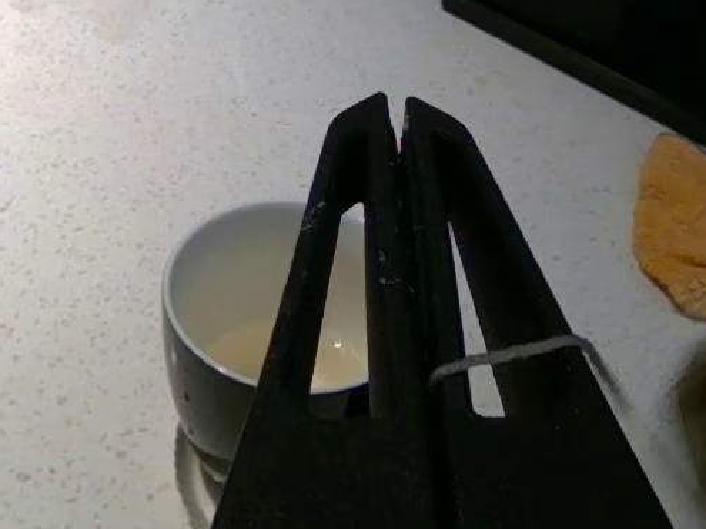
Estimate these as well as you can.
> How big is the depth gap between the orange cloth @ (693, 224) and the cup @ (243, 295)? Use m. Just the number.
0.170
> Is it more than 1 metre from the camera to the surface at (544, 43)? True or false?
False
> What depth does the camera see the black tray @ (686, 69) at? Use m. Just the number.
0.620
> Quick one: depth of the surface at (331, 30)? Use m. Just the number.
0.621
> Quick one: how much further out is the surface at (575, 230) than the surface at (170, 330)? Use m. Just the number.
0.204
